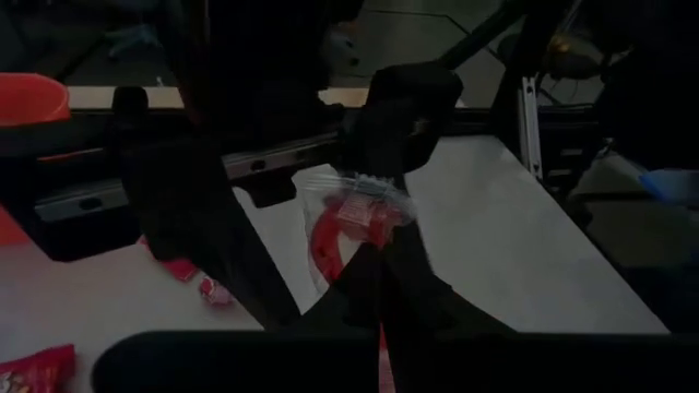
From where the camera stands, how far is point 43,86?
1.163ft

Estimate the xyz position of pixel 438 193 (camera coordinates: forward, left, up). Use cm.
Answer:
(46.5, -11.4, 0.7)

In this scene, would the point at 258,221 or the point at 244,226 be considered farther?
the point at 258,221

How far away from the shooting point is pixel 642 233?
169.7 centimetres

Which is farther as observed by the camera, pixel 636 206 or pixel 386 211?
pixel 636 206

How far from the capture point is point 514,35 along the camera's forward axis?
519 mm

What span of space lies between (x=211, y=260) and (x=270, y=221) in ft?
0.89

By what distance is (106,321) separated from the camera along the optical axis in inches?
11.59

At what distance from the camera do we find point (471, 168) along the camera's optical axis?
0.52 m

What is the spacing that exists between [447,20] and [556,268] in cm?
420.0

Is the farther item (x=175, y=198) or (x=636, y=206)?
(x=636, y=206)

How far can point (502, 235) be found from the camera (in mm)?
416

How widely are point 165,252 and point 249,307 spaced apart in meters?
0.04

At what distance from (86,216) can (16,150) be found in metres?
0.04

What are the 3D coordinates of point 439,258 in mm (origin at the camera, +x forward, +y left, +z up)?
(381, -94, -63)

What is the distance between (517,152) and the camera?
21.71 inches

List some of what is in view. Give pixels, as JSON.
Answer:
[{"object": "clear-wrapped red candy", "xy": [352, 213]}]

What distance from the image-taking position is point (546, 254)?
0.40 metres
